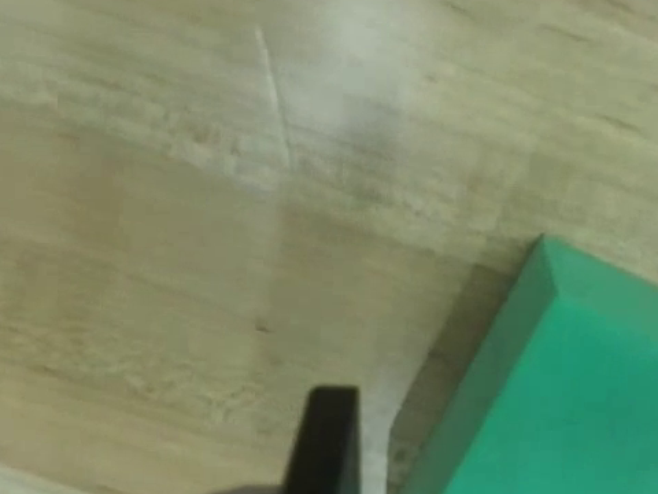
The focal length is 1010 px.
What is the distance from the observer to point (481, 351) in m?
0.20

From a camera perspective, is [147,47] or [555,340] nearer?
[555,340]

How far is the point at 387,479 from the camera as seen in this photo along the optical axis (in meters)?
0.22

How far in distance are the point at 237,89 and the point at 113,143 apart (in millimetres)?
27

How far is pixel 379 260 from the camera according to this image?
7.99 inches

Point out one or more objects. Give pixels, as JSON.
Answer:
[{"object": "green block", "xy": [590, 483]}]

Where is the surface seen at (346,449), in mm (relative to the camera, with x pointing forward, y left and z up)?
(133, -2, -27)

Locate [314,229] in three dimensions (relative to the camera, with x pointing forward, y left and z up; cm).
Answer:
(20.3, 0.3, 0.3)

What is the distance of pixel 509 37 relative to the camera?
0.19 m

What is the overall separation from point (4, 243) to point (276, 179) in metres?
0.06

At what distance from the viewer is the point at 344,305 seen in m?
0.21

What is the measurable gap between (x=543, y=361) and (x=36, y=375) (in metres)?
0.11

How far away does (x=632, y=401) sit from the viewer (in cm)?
16.2

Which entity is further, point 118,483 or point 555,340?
point 118,483

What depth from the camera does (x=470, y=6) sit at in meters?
0.19

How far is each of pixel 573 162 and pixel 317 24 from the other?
55 mm

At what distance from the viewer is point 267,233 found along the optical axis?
0.20 metres

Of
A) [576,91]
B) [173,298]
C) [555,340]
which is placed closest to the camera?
[555,340]
